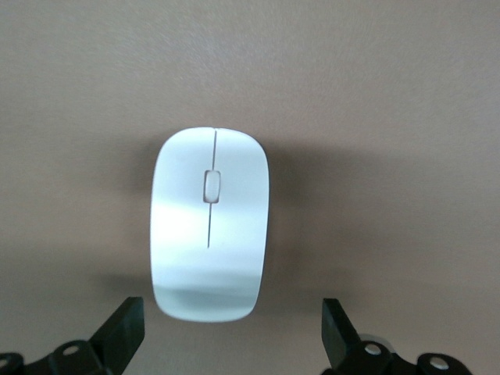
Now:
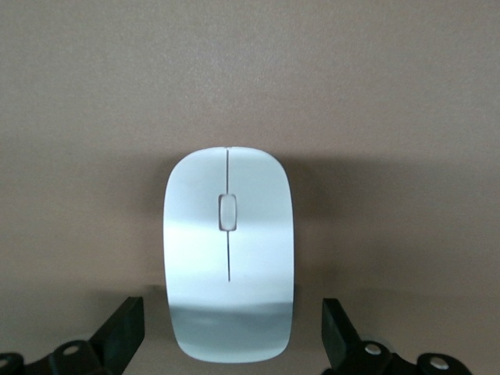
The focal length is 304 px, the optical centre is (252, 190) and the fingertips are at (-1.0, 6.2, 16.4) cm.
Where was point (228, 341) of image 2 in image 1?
[201, 303]
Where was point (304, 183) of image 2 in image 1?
[281, 167]
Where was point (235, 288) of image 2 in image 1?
[213, 253]
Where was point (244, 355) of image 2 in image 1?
[214, 315]
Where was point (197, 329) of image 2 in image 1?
[175, 293]
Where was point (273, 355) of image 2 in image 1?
[240, 317]
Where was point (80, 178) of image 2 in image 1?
[72, 144]
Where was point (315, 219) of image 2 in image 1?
[288, 201]
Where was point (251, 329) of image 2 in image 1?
[223, 293]
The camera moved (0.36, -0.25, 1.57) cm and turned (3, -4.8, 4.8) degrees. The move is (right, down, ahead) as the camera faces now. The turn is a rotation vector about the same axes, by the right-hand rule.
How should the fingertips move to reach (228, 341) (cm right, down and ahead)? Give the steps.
Match in image 1: (201, 303)
Lens distortion: small
Without the rotation = (201, 303) rotated by (-3, 4.8, -4.8) degrees = (236, 323)
Shift in y = 323 - 341 = -18 px
Pixels from centre = 323 - 190 = 133 px
Depth = (focal length × move down - pixels from centre × move ahead) / shift = (304 × (-0.25) - 133 × 1.57) / (-18) = (-76 - 208.81) / (-18) = -284.81 / (-18) = 15.8 cm
Right of the camera = (x - centre x) × depth / focal length = (228 - 252) × 15.8 / 304 = -1.2 cm
Down from the camera = (y - centre y) × depth / focal length = (341 - 190) × 15.8 / 304 = 7.8 cm
Offset = (right, down, depth) - fingertips = (-1.2, 7.8, 15.8) - (-1.0, 6.2, 16.4) = (-0.2, 1.6, -0.6) cm
Would closing now pinch that exact spot? maybe
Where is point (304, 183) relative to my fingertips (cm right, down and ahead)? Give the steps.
Match in image 1: (281, 167)
Lens distortion: small
Without the rotation = (281, 167) rotated by (-3, 4.8, -4.8) degrees = (305, 179)
Shift in y = 179 - 183 = -4 px, too small to triangulate
Depth by eye ≈ 14.7 cm
Right of the camera = (x - centre x) × depth / focal length = (304 - 252) × 14.7 / 304 = 2.5 cm
Down from the camera = (y - centre y) × depth / focal length = (183 - 190) × 14.7 / 304 = -0.3 cm
Offset = (right, down, depth) - fingertips = (2.5, -0.3, 14.7) - (-1.0, 6.2, 16.4) = (3.5, -6.5, -1.7) cm
Would closing now pinch that exact spot? no
